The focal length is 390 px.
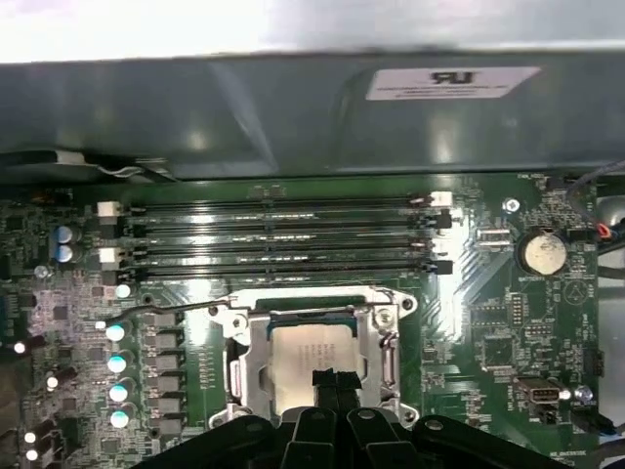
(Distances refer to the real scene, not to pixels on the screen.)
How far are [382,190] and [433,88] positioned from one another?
0.109 meters

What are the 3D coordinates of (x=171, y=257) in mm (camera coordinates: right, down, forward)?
(-69, 9, 188)

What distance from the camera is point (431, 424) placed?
0.361 feet

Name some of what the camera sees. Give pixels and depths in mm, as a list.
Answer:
- round silver battery (539, 252): 186 mm
- small flat square cpu (298, 353): 183 mm

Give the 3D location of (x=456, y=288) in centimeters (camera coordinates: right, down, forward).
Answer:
(7.2, 2.5, 19.2)

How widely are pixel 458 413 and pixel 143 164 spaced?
0.634ft

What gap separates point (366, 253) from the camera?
0.189 meters

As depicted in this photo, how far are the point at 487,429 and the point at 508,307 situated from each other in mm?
63

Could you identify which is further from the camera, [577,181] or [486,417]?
[486,417]

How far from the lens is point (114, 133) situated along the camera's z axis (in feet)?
0.383

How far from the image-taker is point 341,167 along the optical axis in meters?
0.178

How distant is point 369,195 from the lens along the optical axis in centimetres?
18.8

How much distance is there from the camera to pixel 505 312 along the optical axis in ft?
0.632

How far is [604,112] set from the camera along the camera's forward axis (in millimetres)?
100

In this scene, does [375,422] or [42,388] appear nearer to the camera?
[375,422]

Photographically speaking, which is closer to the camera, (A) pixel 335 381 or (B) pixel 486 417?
(A) pixel 335 381

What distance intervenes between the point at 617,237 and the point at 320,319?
0.163m

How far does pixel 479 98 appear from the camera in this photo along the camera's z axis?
0.087 m
